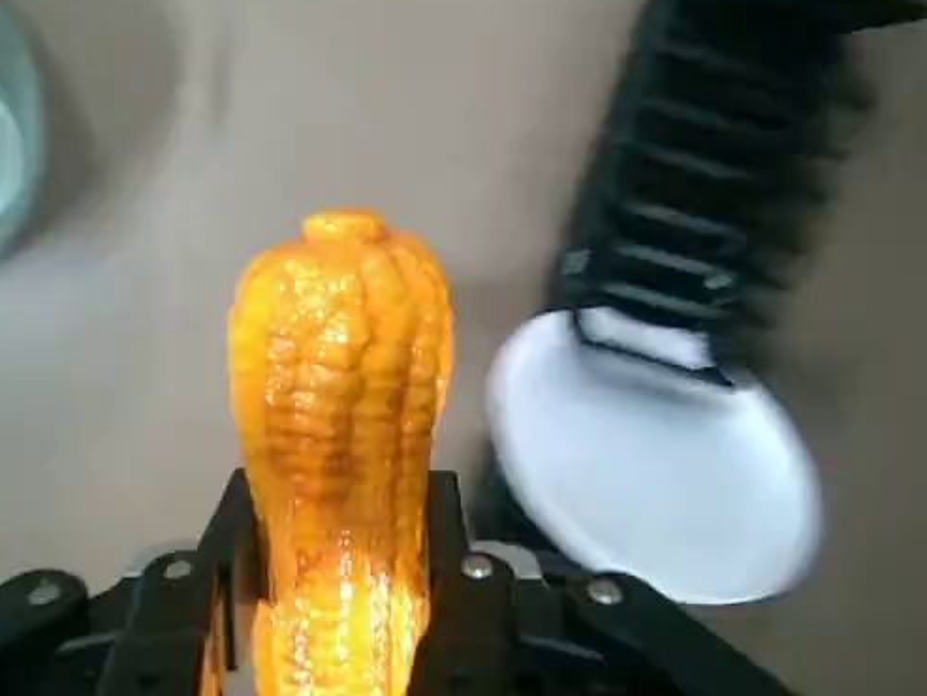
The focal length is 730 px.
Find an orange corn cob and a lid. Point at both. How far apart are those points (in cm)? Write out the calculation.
Orange corn cob: pixel (341, 318), depth ≈ 13.2 cm
Lid: pixel (668, 478), depth ≈ 41.1 cm
Gap in the image plane ≈ 20.5 cm
Depth gap = 41.1 - 13.2 = 27.9 cm
Total distance = √(gap in the image plane² + depth gap²) = √(20.5² + 27.9²) = 34.6 cm
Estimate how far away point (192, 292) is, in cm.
48.0
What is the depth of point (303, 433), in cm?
13.2
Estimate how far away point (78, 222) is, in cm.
46.7
